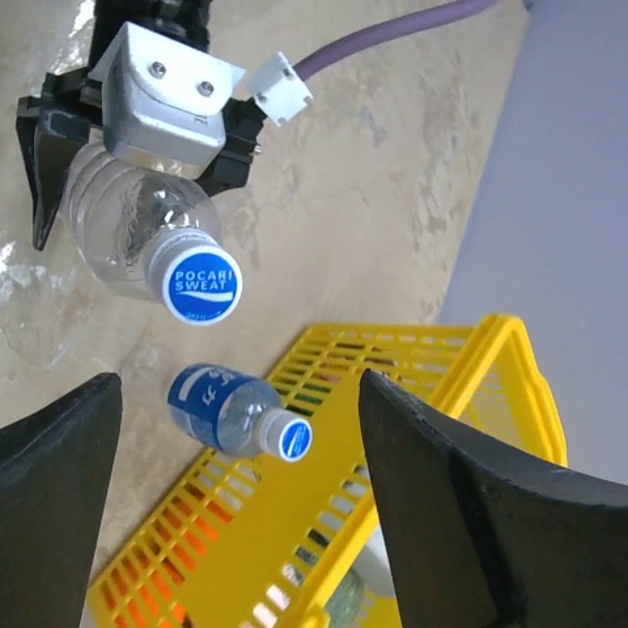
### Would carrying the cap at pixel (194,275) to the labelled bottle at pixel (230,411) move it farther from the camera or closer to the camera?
farther

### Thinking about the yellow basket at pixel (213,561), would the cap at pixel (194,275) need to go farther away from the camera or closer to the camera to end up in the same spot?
farther

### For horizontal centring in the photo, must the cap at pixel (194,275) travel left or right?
right

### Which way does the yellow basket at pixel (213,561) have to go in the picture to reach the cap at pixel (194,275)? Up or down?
up

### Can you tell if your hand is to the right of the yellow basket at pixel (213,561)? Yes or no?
yes

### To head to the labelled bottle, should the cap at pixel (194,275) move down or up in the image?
down

